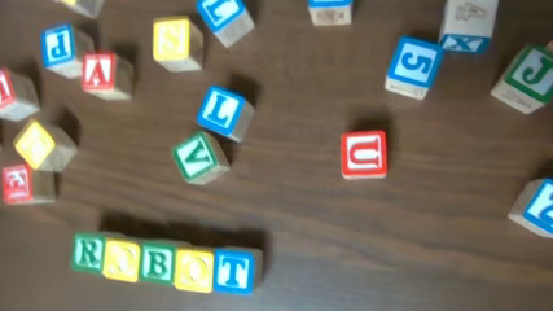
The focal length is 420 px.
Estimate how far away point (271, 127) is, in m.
0.333
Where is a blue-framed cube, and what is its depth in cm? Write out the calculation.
Location: (225, 113)
Edges: (217, 132), (234, 93)
Size in the image = √((234 - 217)² + (132 - 93)²) = 43 px
Real size ≈ 3.1 cm
Depth = focal length · real size / size in the image = 420 · 3.1 / 43 = 30.3 cm
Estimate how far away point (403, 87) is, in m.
0.294
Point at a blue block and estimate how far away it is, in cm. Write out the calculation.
Location: (418, 55)
Edges: (394, 56), (438, 68)
Size in the image = √((438 - 394)² + (68 - 56)²) = 46 px
Real size ≈ 3.0 cm
Depth = focal length · real size / size in the image = 420 · 3.0 / 46 = 27.4 cm
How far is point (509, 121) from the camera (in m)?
0.294
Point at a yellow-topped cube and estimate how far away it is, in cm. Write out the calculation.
Location: (193, 261)
Edges: (192, 290), (196, 249)
Size in the image = √((196 - 192)² + (290 - 249)²) = 41 px
Real size ≈ 3.1 cm
Depth = focal length · real size / size in the image = 420 · 3.1 / 41 = 31.8 cm
